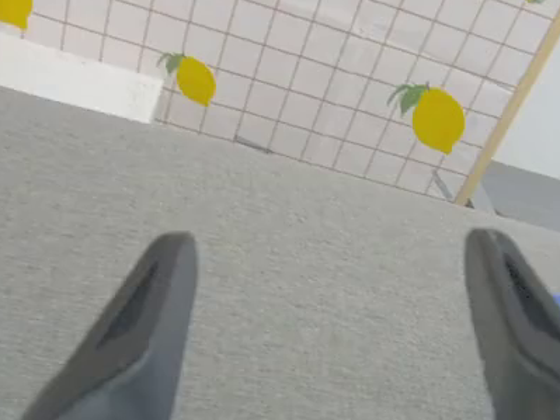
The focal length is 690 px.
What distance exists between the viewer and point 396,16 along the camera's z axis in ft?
2.801

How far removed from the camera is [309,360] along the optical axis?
0.282 metres

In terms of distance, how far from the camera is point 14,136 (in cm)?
35.6

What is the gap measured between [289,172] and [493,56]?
0.566m

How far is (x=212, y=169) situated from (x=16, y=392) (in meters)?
0.187

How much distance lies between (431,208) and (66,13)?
1.978 ft

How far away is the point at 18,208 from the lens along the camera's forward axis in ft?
1.000

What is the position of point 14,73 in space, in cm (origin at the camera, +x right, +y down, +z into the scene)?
(-31.2, -16.2, 81.3)

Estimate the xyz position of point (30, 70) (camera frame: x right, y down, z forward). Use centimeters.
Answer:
(-29.9, -16.9, 83.0)

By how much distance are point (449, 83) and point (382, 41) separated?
0.112 metres

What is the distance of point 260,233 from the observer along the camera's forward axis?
1.136 feet

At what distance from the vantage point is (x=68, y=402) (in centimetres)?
7.8

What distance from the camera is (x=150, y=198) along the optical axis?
343 mm

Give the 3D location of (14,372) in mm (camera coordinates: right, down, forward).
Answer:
(-91, 56, 237)

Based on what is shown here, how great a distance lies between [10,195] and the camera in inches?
12.26

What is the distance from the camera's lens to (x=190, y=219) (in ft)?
1.107

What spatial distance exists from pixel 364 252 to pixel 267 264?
0.061 m

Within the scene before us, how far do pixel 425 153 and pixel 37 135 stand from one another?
2.274 feet
